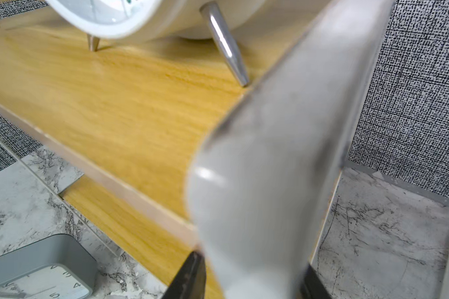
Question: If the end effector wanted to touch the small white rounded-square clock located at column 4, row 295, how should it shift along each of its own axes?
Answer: 303 mm to the left, 206 mm down, 103 mm forward

